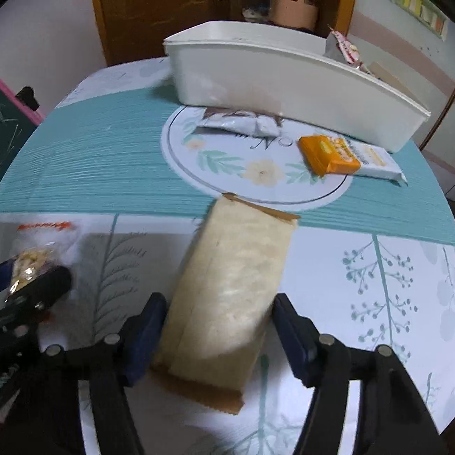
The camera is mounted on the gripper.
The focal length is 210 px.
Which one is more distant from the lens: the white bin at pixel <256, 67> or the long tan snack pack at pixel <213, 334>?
The farther one is the white bin.

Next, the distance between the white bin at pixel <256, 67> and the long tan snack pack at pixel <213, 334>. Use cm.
Around 22.1cm, point to point.

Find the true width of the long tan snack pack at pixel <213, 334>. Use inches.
About 2.1in, judging by the image.

